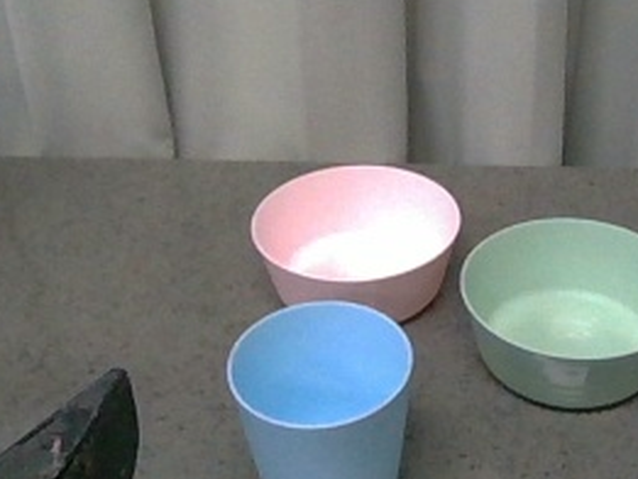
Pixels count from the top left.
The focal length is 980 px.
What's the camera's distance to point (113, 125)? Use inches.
around 28.7 inches
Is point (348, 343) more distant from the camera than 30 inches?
no
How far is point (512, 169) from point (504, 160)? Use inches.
around 0.5 inches
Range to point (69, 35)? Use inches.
around 26.7 inches
